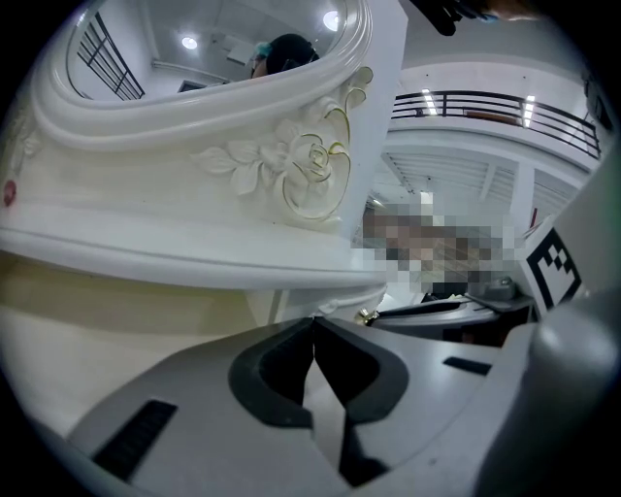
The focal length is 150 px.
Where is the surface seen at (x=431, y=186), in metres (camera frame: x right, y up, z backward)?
(2.850, 1.480, -2.767)

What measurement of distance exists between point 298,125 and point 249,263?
0.188m

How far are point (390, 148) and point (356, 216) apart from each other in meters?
2.547

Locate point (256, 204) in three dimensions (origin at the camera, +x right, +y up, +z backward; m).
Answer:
(-0.068, 0.055, -0.170)

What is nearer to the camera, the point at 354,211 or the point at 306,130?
the point at 306,130

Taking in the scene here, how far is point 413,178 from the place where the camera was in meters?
2.918

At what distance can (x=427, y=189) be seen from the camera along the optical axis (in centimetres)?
289.2

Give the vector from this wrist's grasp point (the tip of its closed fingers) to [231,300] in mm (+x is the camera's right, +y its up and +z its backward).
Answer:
(-102, -7, -44)

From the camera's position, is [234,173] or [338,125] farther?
[338,125]

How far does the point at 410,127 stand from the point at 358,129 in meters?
2.477

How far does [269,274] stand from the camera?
7.1 centimetres

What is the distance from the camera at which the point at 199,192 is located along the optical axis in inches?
5.04

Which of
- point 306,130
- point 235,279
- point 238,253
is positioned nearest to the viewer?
point 235,279

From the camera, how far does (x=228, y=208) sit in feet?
0.500

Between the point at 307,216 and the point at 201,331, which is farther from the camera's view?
the point at 307,216

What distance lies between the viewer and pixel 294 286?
0.258ft

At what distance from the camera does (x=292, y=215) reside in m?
0.204

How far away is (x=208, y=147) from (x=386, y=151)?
2.958 meters

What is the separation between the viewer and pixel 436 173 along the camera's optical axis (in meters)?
2.256

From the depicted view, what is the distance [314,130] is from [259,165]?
0.311ft

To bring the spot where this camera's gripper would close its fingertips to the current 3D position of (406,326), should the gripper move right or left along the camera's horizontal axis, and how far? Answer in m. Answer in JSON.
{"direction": "right", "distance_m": 0.062}

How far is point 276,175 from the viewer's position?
0.168 m

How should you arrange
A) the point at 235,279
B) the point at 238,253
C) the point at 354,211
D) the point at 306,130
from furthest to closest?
the point at 354,211 → the point at 306,130 → the point at 238,253 → the point at 235,279

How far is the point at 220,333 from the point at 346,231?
31.1 centimetres

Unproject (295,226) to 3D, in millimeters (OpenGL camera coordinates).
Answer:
(-24, 33, -216)

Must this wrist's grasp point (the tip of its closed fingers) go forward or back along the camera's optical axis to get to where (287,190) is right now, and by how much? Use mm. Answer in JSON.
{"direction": "forward", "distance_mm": 71}

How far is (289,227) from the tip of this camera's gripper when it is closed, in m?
0.136
